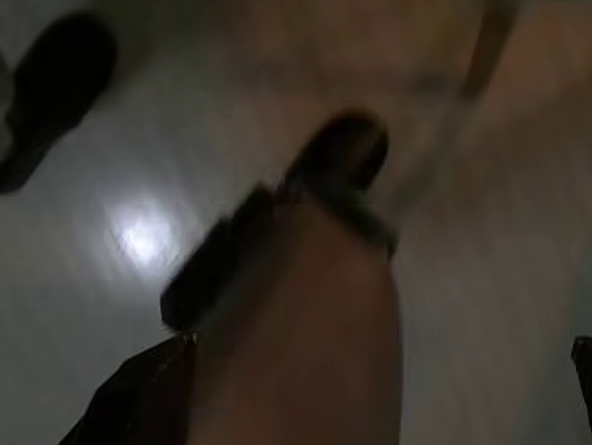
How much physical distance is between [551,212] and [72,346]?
51.5 centimetres

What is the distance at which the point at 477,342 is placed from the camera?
2.177ft

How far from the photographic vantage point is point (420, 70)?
0.625 meters

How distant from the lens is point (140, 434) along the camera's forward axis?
0.084 m

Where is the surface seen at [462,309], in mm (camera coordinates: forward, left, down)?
(660, -176, 92)

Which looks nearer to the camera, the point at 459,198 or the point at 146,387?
the point at 146,387

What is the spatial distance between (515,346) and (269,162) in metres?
0.322

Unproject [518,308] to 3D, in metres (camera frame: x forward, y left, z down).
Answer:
(0.660, -0.236, 0.091)

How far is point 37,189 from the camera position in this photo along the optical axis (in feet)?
2.135

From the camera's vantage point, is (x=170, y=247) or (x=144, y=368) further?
(x=170, y=247)

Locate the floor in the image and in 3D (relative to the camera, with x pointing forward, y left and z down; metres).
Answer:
(21, 360), at (0.667, 0.282, 0.143)

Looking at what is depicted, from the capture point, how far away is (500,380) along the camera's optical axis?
66.5 centimetres

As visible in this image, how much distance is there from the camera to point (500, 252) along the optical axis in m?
0.657

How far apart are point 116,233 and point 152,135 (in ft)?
0.340

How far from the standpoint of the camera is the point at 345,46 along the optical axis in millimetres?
631

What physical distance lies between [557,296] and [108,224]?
47.1cm

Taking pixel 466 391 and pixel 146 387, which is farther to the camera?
pixel 466 391

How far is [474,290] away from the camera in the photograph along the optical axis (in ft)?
2.161
